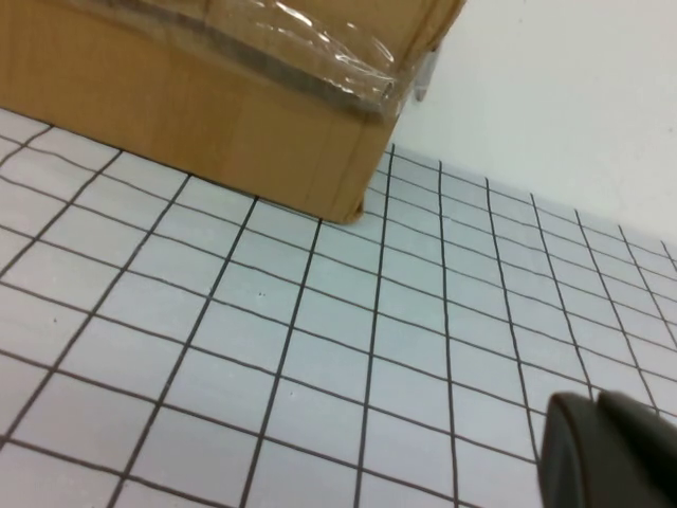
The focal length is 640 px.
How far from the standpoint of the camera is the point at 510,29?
0.555 meters

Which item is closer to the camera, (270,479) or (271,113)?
(270,479)

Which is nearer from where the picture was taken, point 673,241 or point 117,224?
point 117,224

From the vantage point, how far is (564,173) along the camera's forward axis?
0.629 metres

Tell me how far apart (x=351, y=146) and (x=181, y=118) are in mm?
113

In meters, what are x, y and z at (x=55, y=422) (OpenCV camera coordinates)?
(-0.116, 0.064, 0.268)

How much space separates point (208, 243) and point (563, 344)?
9.84 inches

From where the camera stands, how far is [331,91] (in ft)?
1.311

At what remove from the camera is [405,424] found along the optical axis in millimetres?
334

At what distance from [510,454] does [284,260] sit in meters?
0.177

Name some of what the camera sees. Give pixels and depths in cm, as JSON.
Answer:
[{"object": "plain brown cardboard box", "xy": [212, 95], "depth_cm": 41.1}]

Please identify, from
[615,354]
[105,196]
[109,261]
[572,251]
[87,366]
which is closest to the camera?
[87,366]

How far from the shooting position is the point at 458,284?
0.462 metres

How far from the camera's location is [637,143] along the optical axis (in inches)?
23.90

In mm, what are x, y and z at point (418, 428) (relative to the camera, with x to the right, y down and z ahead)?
(43, 84, 336)

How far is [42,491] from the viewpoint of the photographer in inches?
9.59

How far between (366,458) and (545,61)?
41.4 centimetres

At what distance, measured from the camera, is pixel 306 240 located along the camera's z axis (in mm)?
439
